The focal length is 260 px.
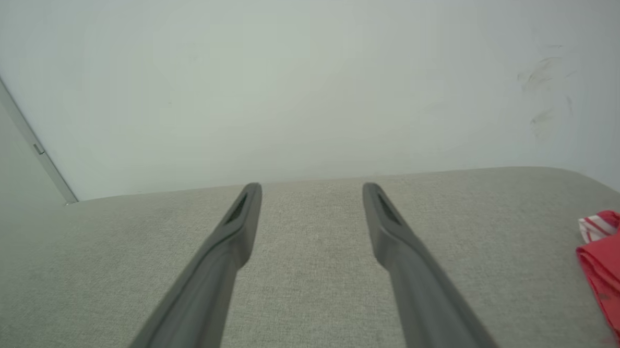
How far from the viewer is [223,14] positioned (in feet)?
1.786

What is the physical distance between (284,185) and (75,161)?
2.637 feet

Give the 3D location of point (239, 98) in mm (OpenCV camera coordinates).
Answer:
(-171, -185, 623)

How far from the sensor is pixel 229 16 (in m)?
0.544

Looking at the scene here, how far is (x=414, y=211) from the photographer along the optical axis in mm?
338

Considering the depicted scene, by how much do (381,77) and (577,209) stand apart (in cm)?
39.6

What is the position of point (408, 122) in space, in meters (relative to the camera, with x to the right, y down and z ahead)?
(0.225, -0.118, 0.585)

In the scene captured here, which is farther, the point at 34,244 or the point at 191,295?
the point at 34,244

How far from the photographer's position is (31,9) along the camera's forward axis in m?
0.598

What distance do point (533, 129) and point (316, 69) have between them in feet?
1.626

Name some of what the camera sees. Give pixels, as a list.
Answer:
- garment (615,273)

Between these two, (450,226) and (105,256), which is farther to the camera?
(105,256)

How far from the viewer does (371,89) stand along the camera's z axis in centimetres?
56.5

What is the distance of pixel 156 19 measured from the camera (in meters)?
0.569

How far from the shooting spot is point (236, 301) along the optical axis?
0.250m

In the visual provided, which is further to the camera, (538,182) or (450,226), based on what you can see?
(538,182)

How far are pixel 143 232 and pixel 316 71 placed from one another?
0.456 metres

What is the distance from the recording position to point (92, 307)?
10.64 inches
